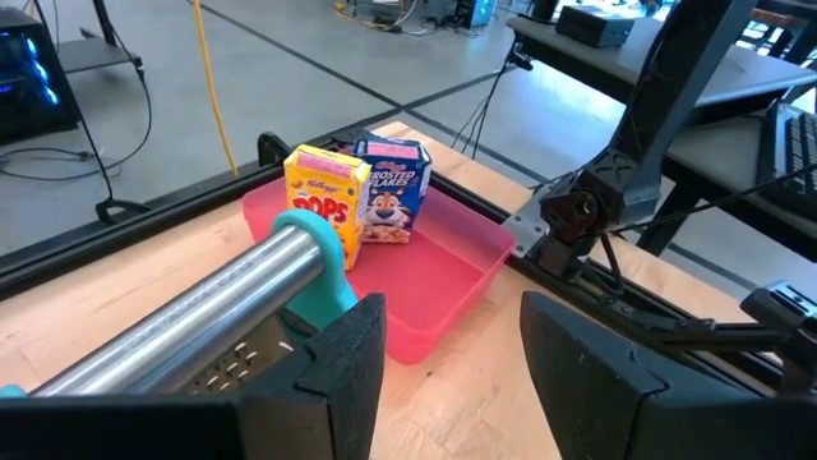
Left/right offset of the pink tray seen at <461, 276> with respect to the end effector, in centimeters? Best guess: 4.7 cm to the right.
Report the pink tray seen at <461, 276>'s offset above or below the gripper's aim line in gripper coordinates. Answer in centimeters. Move 15.8 cm down.
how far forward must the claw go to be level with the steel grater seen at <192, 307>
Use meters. The steel grater seen at <192, 307>: 0.014 m.
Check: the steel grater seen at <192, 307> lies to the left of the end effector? yes
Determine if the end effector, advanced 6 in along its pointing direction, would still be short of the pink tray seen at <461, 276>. yes
